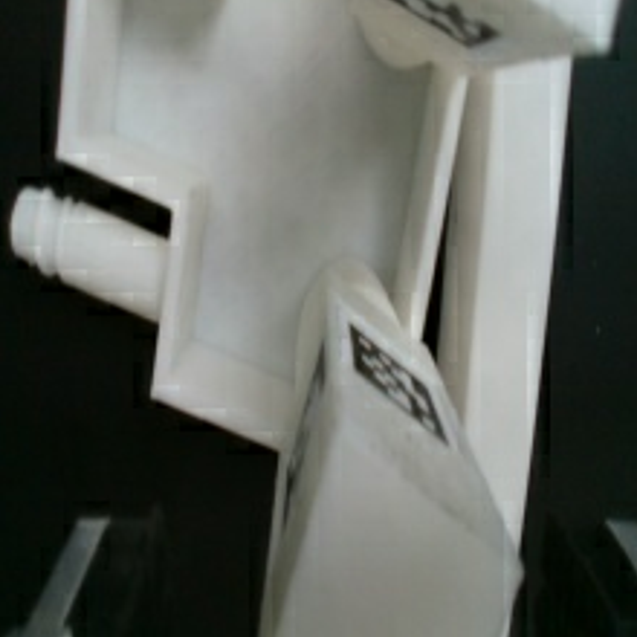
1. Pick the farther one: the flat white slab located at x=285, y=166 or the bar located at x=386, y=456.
flat white slab
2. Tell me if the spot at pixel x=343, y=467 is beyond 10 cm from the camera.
no
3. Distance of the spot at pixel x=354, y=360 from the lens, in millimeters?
86
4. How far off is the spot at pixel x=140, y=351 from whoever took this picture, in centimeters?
15.7
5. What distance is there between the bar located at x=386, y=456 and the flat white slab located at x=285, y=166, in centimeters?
9.6
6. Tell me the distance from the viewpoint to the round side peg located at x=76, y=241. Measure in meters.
0.136
